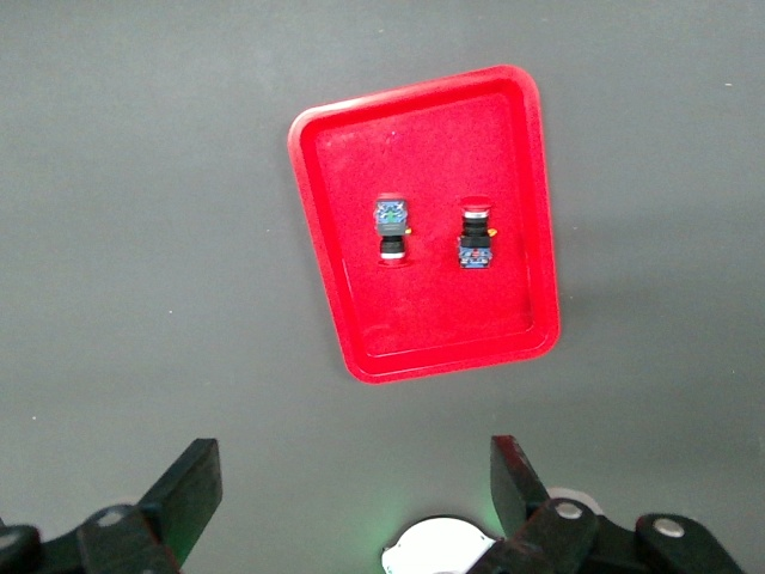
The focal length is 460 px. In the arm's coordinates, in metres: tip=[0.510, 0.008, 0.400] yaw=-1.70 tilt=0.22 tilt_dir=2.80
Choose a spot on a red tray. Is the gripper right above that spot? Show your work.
Red tray: at (436, 142)
Going straight down, the gripper lands at: (392, 244)
Offset right in the image ≈ 0.051 m
Offset up in the image ≈ 0.112 m
Image right, in the arm's axes = (cos(yaw), sin(yaw)) = (cos(-1.70), sin(-1.70)) = (-0.129, -0.992)
Image up, in the arm's axes = (-sin(yaw), cos(yaw)) = (0.992, -0.129)
Move = offset right × image right + offset up × image up = 0.051 × (-0.129, -0.992) + 0.112 × (0.992, -0.129) = (0.105, -0.065) m
New position = tip + move = (0.510, 0.008) + (0.105, -0.065) = (0.615, -0.057) m
Distance to move = √(0.105² + (-0.065)²) = 0.123 m
Lined up (within 0.02 m)? 0.123 ≥ 0.02, so no
